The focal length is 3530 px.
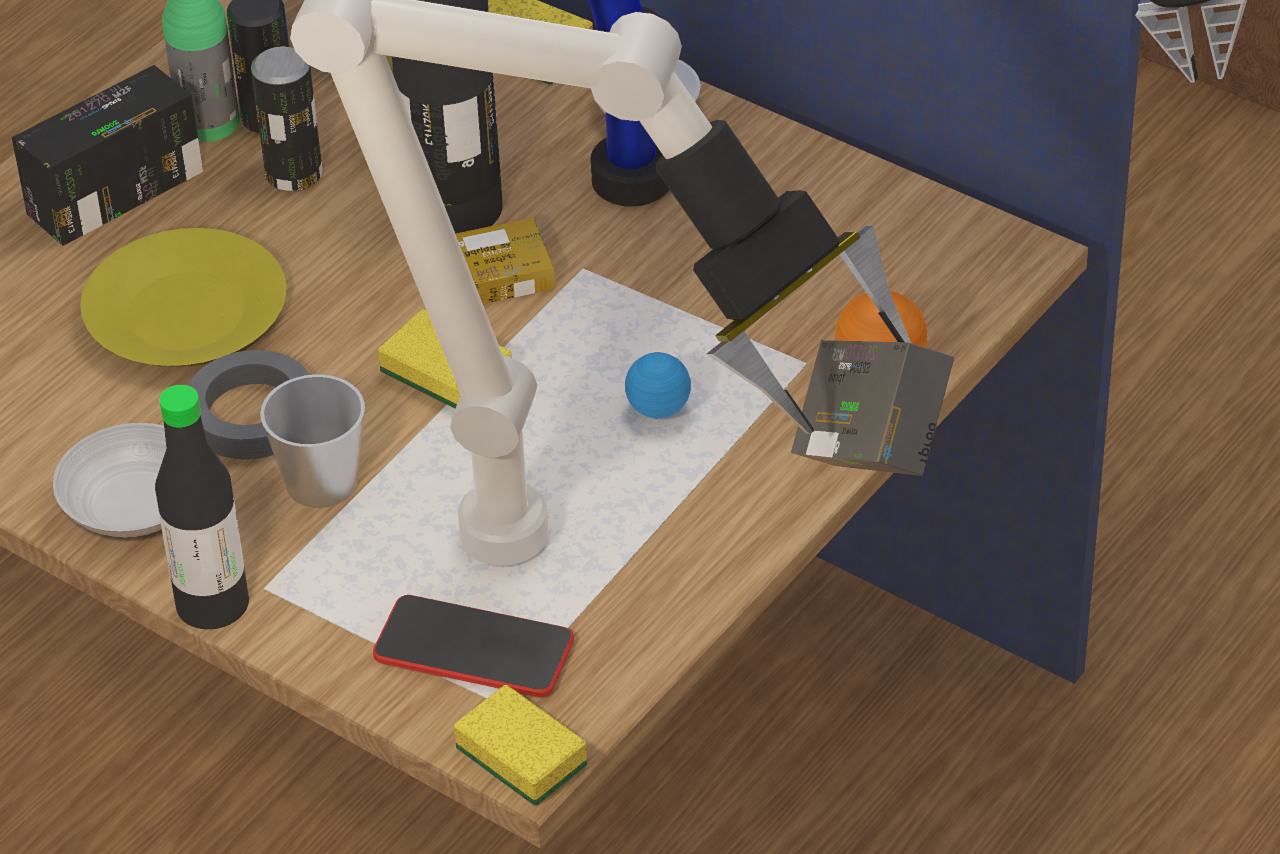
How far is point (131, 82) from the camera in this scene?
3.23m

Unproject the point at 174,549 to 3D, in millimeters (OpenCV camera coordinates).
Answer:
(-370, 97, 2811)

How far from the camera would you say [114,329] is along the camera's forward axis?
3115 mm

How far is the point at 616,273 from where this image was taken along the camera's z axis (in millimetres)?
3166

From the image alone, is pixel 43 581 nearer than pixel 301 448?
No

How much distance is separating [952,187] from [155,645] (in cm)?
99.9

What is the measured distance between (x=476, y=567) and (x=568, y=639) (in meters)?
0.12

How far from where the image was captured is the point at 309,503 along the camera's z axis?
116.56 inches

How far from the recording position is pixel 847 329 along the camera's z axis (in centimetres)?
301.9

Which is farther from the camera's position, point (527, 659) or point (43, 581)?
point (43, 581)

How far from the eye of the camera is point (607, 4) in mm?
3093

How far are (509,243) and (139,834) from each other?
0.76 meters

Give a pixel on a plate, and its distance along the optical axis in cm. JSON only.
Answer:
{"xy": [183, 296], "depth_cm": 315.4}

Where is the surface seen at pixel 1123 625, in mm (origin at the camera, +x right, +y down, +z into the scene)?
(501, 206, 3664)

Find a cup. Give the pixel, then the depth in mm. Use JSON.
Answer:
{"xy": [316, 437], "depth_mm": 2991}

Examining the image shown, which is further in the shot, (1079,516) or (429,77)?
(1079,516)

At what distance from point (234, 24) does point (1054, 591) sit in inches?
39.28

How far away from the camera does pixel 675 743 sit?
356.6 centimetres

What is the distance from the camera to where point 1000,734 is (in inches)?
140.26
